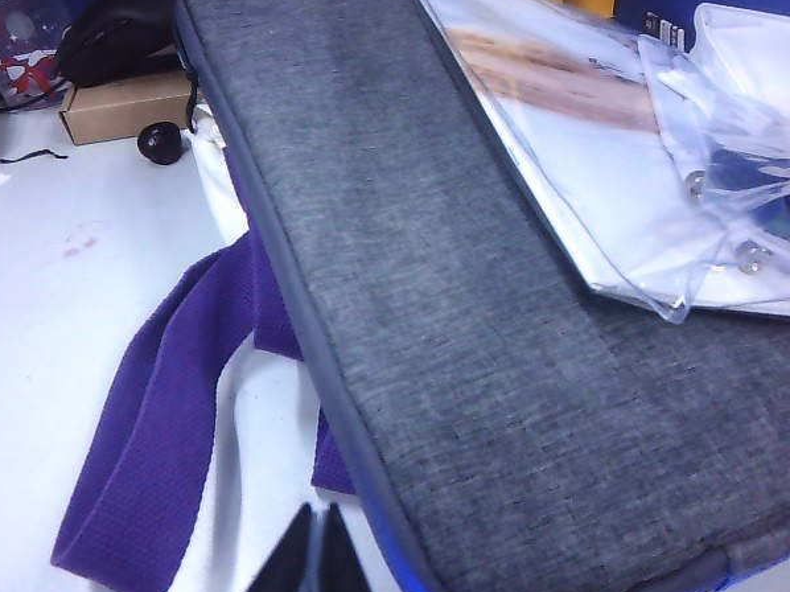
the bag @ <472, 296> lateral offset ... Right by 3.7 centimetres.
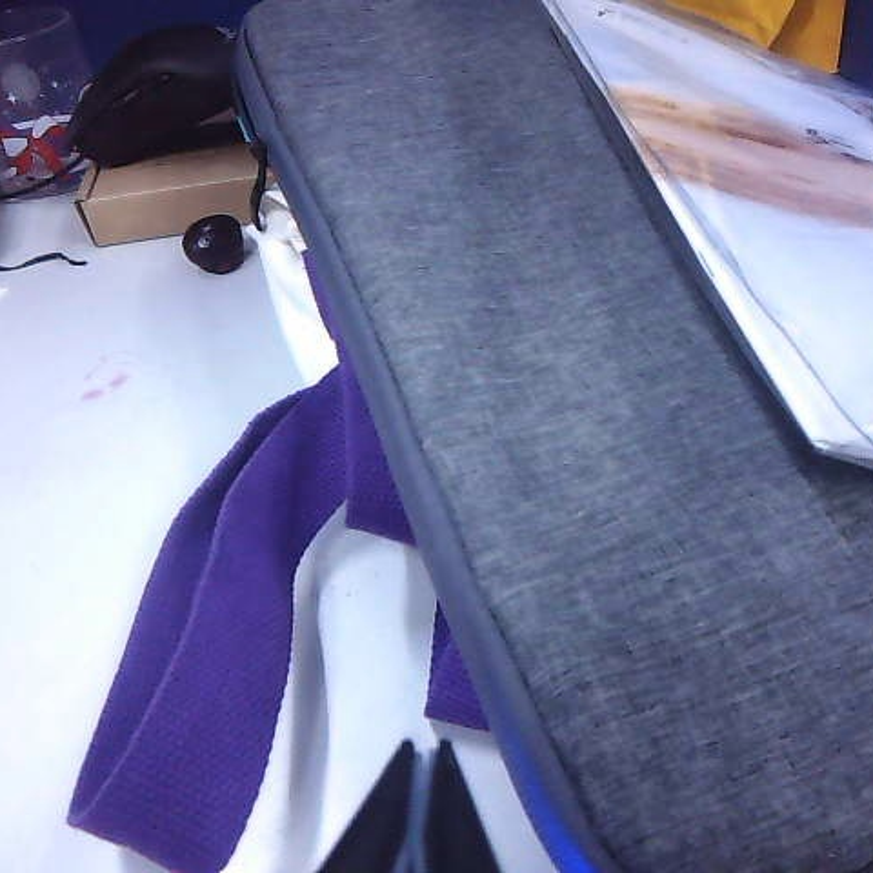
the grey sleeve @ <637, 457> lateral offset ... Right by 3.7 centimetres.
